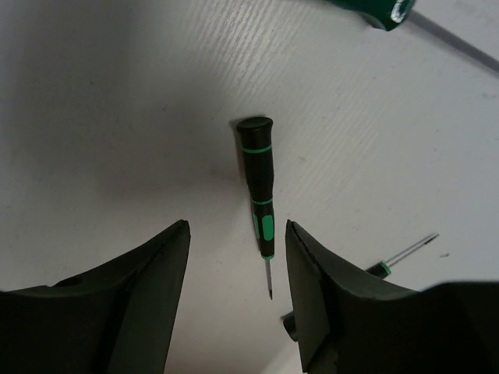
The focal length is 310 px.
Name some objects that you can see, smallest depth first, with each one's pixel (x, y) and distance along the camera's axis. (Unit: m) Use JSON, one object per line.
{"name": "green handled screwdriver", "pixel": [255, 133], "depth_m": 0.155}
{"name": "black precision screwdriver", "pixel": [382, 269], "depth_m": 0.247}

